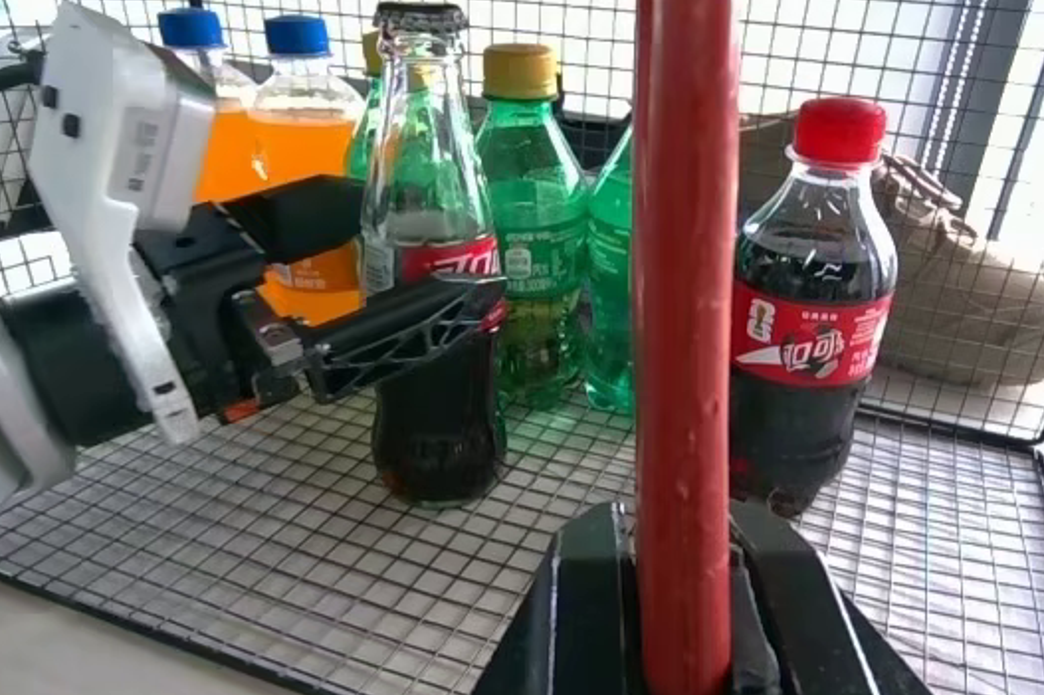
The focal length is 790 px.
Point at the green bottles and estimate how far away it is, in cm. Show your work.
Pixel: (539, 240)
Edges: (521, 46), (553, 403)
Span in pixels = √((553 - 521)² + (403 - 46)²) = 358 px
True span ≈ 15.0 cm
Distance from the camera = focal length · true span / span in pixels = 790 · 15.0 / 358 = 33.1 cm
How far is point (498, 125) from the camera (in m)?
0.319
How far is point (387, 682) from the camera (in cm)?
23.8
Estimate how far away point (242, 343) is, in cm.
22.7
